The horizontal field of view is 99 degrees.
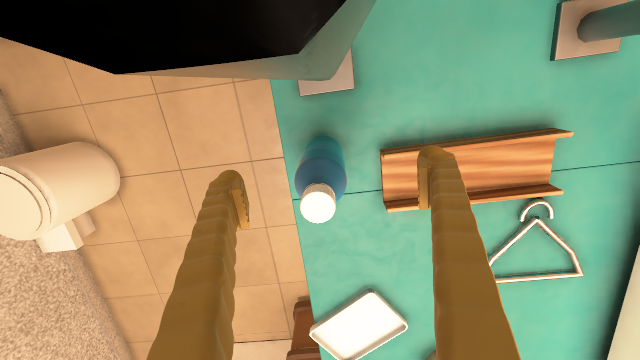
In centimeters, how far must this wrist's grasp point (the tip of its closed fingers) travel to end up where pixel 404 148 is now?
16.1

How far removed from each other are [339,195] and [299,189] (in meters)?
0.038

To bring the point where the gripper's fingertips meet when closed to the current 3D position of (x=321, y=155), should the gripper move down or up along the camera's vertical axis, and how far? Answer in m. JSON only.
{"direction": "up", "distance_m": 0.024}

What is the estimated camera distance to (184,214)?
1279 millimetres

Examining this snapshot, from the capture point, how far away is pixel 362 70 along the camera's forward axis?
1.110ft

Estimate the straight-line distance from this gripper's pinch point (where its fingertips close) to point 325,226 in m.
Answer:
0.192

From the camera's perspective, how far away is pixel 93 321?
1405mm

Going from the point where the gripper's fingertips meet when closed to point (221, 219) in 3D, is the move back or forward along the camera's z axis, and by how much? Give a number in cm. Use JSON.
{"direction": "back", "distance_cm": 7.8}

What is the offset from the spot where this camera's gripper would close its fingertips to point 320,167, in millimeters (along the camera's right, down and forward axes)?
(-8, -12, 17)

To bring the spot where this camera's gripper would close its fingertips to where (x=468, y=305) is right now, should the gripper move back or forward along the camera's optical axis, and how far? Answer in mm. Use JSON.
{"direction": "back", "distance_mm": 155}

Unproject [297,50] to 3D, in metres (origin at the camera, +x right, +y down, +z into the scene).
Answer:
(-0.016, -0.090, 0.193)

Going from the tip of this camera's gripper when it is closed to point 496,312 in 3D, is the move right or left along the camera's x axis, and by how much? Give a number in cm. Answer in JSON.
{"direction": "right", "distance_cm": 3.9}

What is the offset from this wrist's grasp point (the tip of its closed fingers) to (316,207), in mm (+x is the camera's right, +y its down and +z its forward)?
(-11, 21, -18)

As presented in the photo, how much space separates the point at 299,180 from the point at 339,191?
3.8 centimetres

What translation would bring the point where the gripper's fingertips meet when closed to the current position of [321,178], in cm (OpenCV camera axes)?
(-0.7, -0.2, 0.8)

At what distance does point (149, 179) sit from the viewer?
1226 mm

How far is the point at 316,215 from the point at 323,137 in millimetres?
156

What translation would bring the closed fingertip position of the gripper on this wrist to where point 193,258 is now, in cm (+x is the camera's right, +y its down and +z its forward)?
(-6.4, 3.4, -11.2)

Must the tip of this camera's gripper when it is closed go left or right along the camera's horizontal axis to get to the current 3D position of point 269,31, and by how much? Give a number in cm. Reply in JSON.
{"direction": "left", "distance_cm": 2.8}

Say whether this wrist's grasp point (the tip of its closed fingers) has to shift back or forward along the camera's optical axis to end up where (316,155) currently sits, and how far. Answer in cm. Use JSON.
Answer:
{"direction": "forward", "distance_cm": 3.3}
